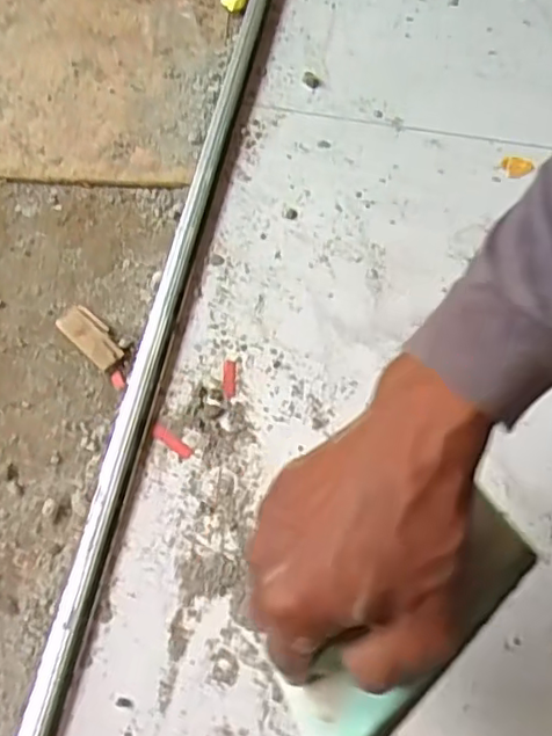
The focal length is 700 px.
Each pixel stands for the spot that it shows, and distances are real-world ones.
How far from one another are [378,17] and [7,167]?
1.454 ft

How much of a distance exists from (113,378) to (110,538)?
0.17 meters

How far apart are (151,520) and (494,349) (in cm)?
32.8

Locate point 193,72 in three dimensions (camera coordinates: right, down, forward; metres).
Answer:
(-0.096, -0.343, 0.781)

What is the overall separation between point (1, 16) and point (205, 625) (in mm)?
755

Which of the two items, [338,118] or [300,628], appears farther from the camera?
[338,118]

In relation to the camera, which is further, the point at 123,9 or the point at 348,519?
the point at 123,9

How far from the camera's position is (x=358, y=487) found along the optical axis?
0.996 ft

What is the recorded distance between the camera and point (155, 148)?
73.8 centimetres

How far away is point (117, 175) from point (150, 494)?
35.6 cm

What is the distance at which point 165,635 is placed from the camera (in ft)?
1.64

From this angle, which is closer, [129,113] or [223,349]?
[223,349]

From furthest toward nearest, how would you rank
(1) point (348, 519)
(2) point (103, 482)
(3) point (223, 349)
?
(3) point (223, 349) → (2) point (103, 482) → (1) point (348, 519)

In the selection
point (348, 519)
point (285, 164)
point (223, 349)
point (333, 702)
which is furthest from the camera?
point (285, 164)

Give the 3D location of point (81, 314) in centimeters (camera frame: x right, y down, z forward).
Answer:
(-18.6, -5.1, 66.2)

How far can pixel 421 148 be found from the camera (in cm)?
67.1

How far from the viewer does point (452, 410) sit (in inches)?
11.31

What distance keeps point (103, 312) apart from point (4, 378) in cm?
11.0

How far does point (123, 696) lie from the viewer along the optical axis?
48.6 centimetres

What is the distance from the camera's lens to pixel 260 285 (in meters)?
0.61

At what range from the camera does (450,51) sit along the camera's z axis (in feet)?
2.37

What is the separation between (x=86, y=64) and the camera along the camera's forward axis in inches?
31.17

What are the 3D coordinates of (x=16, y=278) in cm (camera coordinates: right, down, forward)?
(-26.0, -8.9, 68.9)
